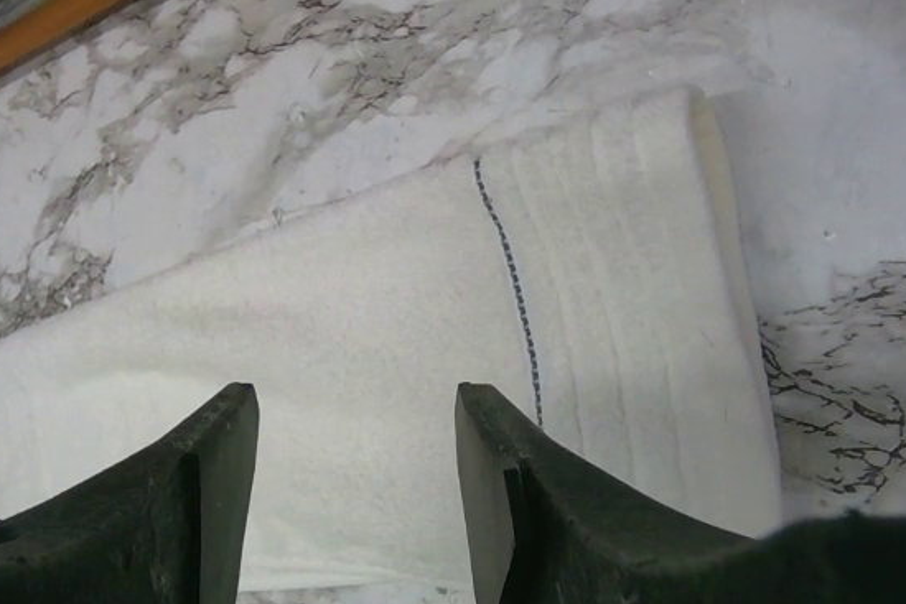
### Where is the towel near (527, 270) left-right relative to the gripper fingers, and how far in cm?
right 5.5 centimeters

### How far does the camera sit from the towel in cm?
about 24.5 centimeters

